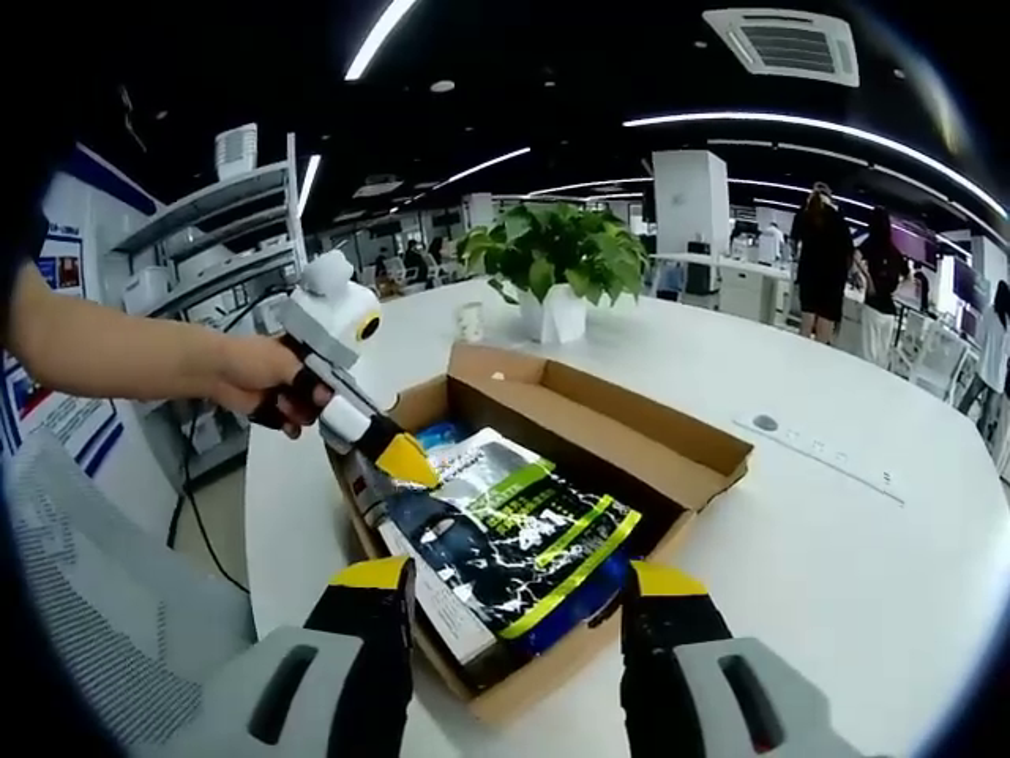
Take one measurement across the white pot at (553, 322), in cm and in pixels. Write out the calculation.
Physical span ≈ 13.5 cm
Edges: (523, 319), (585, 309)
Apparent span = √((585 − 523)² + (319 − 309)²) = 63 px
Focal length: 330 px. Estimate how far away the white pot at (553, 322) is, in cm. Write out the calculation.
Depth = focal length × physical span / apparent span = 330 × 13.5 / 63 = 70.7 cm
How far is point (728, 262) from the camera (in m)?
2.544
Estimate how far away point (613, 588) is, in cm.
16.1
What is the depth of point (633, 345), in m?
0.657
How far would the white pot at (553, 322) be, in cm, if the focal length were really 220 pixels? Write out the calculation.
Depth = focal length × physical span / apparent span = 220 × 13.5 / 63 = 47.1 cm
